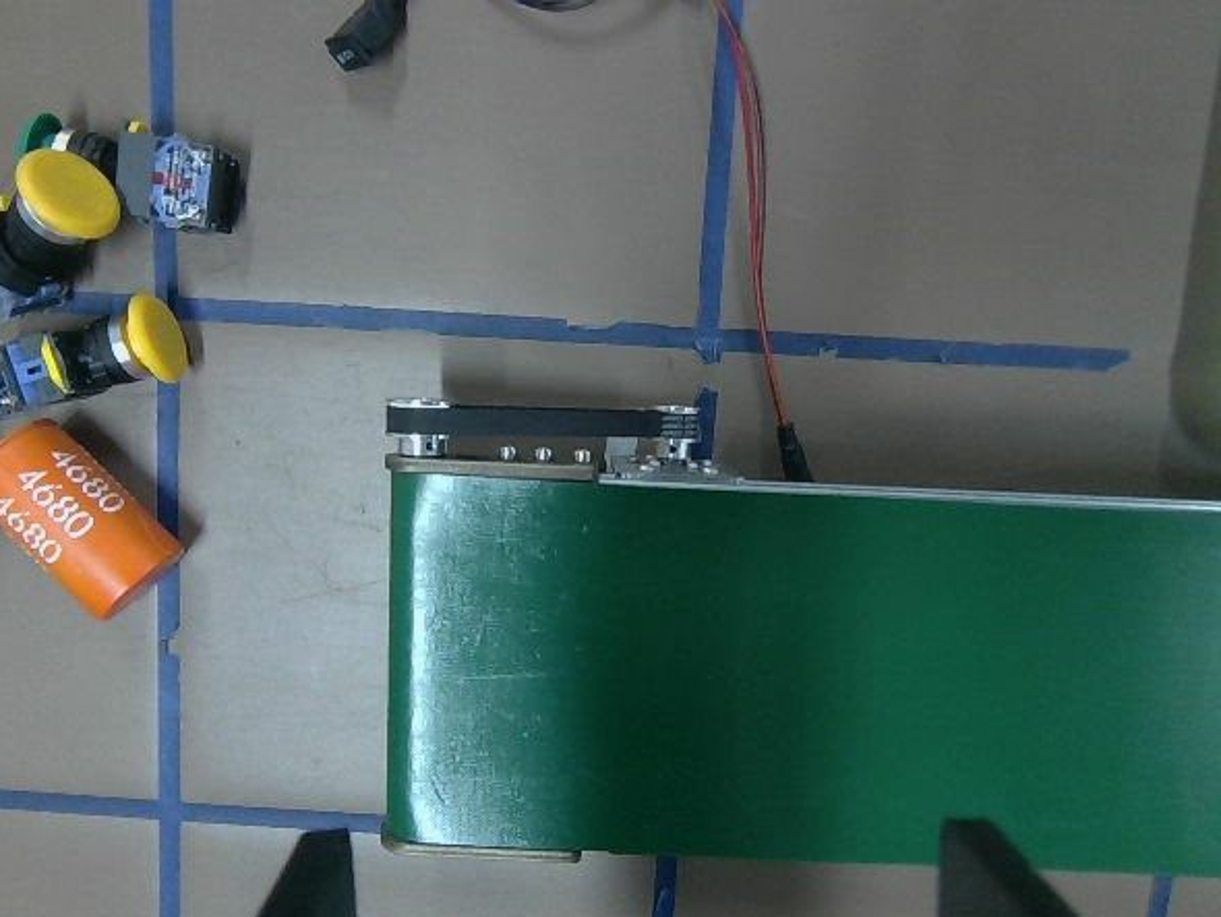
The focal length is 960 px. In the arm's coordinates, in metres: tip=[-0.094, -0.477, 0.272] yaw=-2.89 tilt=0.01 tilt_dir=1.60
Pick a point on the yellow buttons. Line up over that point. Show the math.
Yellow buttons: at (63, 191)
Spot straight below the gripper: (602, 585)
Error right in the image ~ -0.203 m
Error up in the image ~ 0.154 m
Image right, in the arm's axes = (cos(yaw), sin(yaw)) = (cos(-2.89), sin(-2.89)) = (-0.969, -0.249)
Image up, in the arm's axes = (-sin(yaw), cos(yaw)) = (0.249, -0.969)
Move = error right * image right + error up * image up = -0.203 * (-0.969, -0.249) + 0.154 * (0.249, -0.969) = (0.235, -0.099) m
Goal = tip + move = (-0.094, -0.477) + (0.235, -0.099) = (0.141, -0.576) m
Length of the move = sqrt(0.235**2 + (-0.099)**2) = 0.255 m
Lined up before moving (within 0.02 m)? 0.255 >= 0.02, so no
